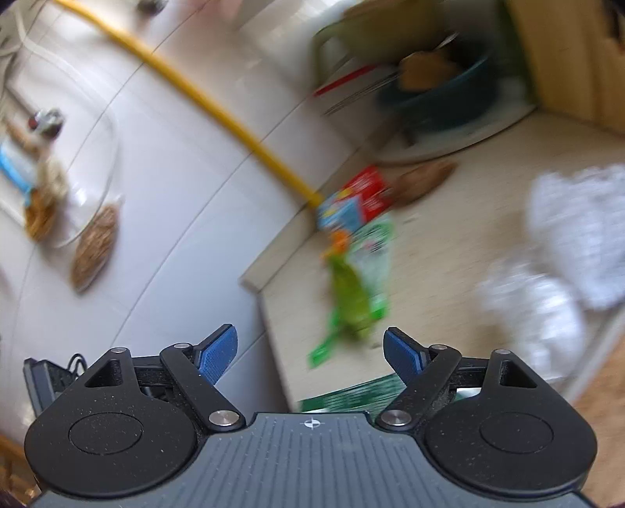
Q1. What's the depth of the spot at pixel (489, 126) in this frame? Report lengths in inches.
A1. That's 12.1 inches.

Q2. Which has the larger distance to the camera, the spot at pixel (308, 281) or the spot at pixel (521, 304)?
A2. Probably the spot at pixel (308, 281).

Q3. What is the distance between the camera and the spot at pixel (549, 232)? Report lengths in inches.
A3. 6.3 inches or so.

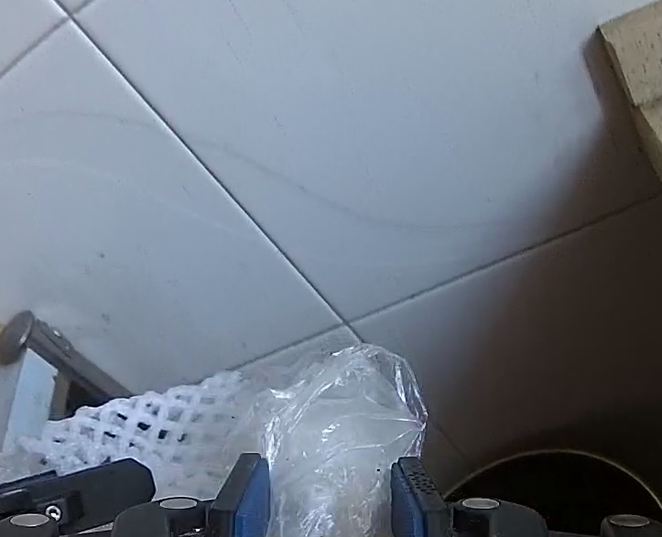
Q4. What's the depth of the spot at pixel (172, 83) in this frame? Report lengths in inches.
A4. That's 12.2 inches.

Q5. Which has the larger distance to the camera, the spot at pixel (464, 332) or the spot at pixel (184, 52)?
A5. Probably the spot at pixel (464, 332).

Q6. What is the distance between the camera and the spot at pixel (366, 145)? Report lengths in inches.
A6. 13.3 inches or so.

